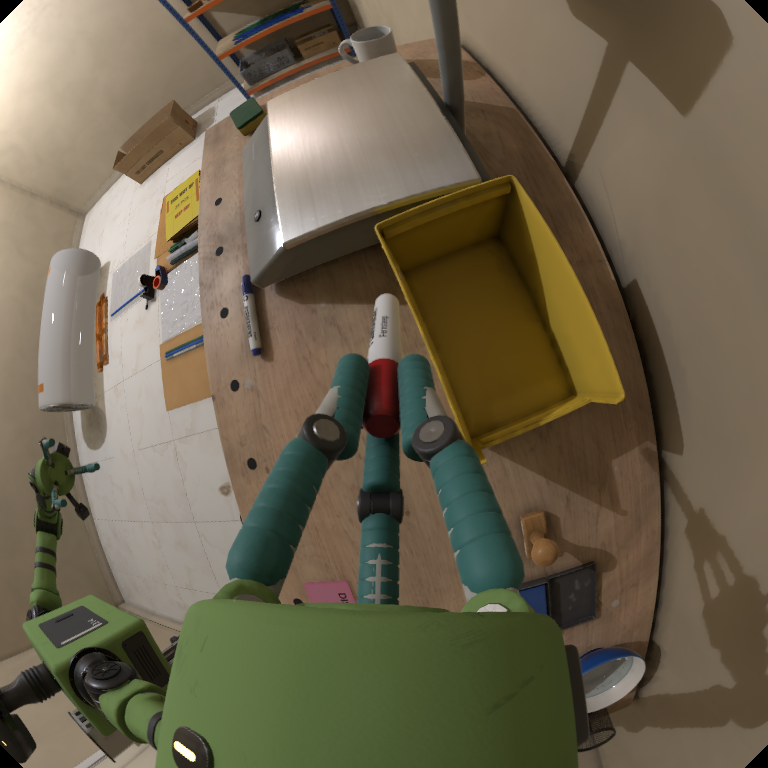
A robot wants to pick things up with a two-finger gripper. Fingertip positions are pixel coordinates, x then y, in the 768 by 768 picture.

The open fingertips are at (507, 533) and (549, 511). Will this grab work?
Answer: No

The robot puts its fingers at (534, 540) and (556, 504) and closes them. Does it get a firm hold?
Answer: No

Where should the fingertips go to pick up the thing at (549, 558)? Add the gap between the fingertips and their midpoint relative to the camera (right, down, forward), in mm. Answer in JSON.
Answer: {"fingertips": [[521, 557], [560, 533]], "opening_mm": 52, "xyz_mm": [179, 184, 298]}

